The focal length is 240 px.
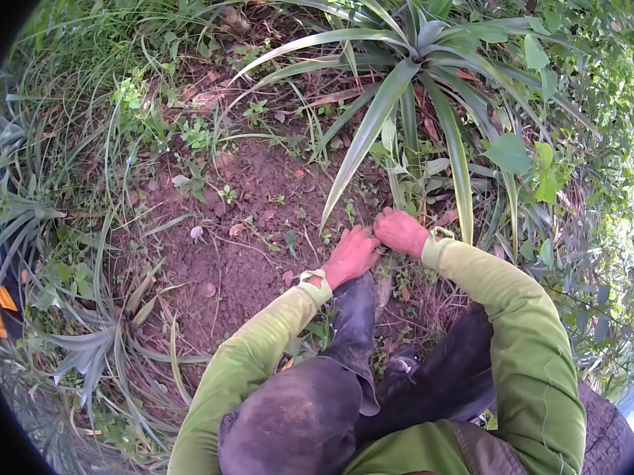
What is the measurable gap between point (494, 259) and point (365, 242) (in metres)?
0.256

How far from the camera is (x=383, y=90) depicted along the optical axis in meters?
0.342

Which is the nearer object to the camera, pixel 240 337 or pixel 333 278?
pixel 240 337

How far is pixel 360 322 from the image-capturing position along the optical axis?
19.85 inches

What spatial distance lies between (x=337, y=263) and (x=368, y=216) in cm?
19.7

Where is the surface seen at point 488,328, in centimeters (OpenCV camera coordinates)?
(28.6, 16.1, 31.7)

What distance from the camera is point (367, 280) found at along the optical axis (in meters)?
0.523

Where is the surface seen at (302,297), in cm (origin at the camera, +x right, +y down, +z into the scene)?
(-2.6, 10.8, 42.6)

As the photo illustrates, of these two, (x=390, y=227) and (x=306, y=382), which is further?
(x=390, y=227)

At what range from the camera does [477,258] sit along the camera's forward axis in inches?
12.87

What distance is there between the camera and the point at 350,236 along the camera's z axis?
1.716 feet

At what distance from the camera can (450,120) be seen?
0.445 m

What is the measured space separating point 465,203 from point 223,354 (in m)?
0.542

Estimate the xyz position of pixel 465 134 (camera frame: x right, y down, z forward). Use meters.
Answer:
(0.433, -0.303, 0.570)

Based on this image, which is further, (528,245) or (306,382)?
(528,245)

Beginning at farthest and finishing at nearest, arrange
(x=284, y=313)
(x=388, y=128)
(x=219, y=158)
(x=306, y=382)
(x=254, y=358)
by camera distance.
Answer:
(x=219, y=158)
(x=388, y=128)
(x=284, y=313)
(x=254, y=358)
(x=306, y=382)

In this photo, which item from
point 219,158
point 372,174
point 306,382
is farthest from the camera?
point 372,174

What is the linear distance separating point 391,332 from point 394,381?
0.140 m

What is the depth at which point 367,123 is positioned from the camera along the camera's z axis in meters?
0.332

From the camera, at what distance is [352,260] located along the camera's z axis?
0.474m

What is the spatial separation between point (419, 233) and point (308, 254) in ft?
0.814

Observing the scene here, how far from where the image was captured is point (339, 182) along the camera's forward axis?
33.1cm

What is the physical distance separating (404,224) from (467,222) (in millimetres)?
145
